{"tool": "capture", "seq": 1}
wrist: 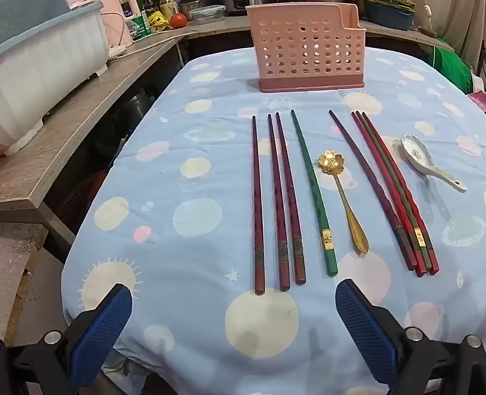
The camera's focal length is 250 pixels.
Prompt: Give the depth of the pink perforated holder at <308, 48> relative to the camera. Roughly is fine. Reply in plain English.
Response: Relative to the camera, the pink perforated holder at <308, 48> sits at a depth of 32 centimetres.

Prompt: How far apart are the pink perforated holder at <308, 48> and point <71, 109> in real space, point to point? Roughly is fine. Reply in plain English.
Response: The vector from the pink perforated holder at <308, 48> to point <71, 109> has a length of 40 centimetres.

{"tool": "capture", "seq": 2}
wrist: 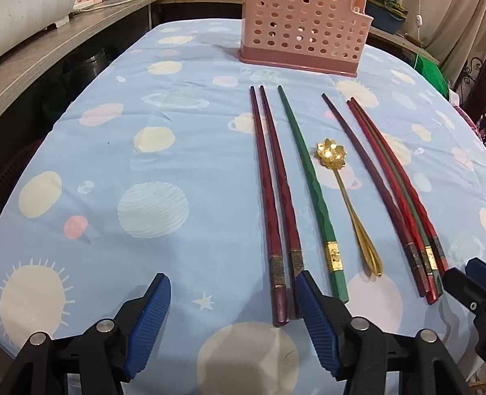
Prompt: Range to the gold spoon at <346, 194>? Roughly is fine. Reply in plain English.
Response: From where the picture was taken, the gold spoon at <346, 194> is about 18 centimetres away.

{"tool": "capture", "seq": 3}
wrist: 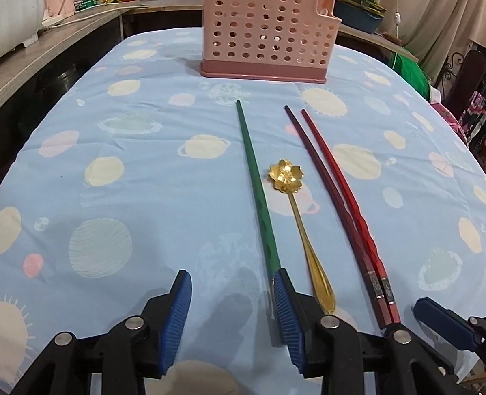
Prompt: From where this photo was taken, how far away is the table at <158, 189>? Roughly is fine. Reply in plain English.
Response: The distance from the camera to the table at <158, 189> is 18 centimetres.

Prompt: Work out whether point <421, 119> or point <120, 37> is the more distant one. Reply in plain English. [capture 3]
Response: Between point <421, 119> and point <120, 37>, the one lying at greater depth is point <120, 37>.

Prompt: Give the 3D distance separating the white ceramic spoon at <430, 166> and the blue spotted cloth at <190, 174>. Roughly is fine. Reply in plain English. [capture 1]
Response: Going straight from the white ceramic spoon at <430, 166> to the blue spotted cloth at <190, 174> covers 27 centimetres.

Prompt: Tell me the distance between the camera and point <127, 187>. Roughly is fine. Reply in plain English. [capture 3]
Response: In camera coordinates, point <127, 187> has a depth of 17 centimetres.

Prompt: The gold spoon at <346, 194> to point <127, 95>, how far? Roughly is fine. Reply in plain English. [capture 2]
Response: Measured in 3D, the distance from the gold spoon at <346, 194> to point <127, 95> is 24 centimetres.

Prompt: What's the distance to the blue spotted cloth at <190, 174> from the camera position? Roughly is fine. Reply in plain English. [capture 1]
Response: In camera coordinates, the blue spotted cloth at <190, 174> has a depth of 27 centimetres.

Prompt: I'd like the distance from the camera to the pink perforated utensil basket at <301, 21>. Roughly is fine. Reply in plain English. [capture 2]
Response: The distance between the lens and the pink perforated utensil basket at <301, 21> is 26 centimetres.

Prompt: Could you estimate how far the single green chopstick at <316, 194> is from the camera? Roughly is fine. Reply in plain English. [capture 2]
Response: The depth at the single green chopstick at <316, 194> is 17 centimetres.

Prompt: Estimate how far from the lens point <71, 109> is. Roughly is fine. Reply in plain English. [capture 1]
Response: Along the camera's viewing axis, point <71, 109> is 34 centimetres out.

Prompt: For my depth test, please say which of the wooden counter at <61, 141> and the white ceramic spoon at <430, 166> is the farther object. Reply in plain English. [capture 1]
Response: As for the wooden counter at <61, 141> and the white ceramic spoon at <430, 166>, the farther away is the wooden counter.

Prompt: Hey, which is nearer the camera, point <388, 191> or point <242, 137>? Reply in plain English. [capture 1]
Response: Looking at point <388, 191> and point <242, 137>, what sits nearer the lens is point <388, 191>.

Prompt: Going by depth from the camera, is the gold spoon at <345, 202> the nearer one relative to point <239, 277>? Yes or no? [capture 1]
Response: no

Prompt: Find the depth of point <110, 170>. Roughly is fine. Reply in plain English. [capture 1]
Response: Seen from the camera, point <110, 170> lies at a depth of 31 centimetres.

